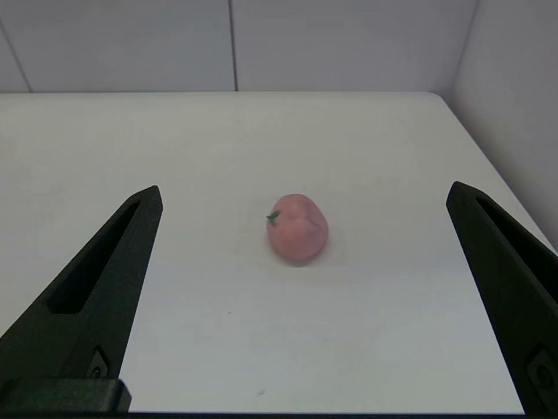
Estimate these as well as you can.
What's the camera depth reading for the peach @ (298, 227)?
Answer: 44.5 cm
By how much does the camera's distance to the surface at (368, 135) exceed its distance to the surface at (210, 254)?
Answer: 23.8 cm
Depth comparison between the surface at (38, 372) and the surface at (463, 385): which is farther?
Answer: the surface at (463, 385)
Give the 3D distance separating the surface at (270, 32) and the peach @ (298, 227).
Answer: 48.0 cm
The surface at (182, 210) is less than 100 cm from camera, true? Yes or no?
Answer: yes
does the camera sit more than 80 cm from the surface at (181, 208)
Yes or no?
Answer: no
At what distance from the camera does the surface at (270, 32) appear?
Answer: 74.6 cm
